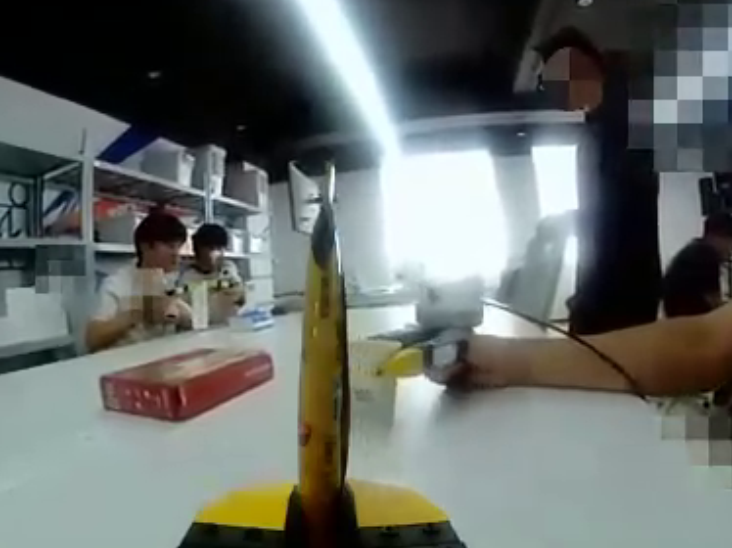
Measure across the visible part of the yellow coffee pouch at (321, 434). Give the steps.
Physical span: about 1.2 cm
Opposite edges: (297, 434), (346, 435)
Apparent span = sqrt((346 - 297)^2 + (435 - 434)^2) = 49 px
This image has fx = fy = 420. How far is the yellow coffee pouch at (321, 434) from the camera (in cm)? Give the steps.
Distance = focal length * physical span / apparent span = 420 * 1.2 / 49 = 10.3 cm
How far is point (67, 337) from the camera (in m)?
2.03
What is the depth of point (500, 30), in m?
2.85
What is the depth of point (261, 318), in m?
1.50
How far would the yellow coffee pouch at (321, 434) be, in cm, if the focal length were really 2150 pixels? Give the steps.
Distance = focal length * physical span / apparent span = 2150 * 1.2 / 49 = 52.7 cm
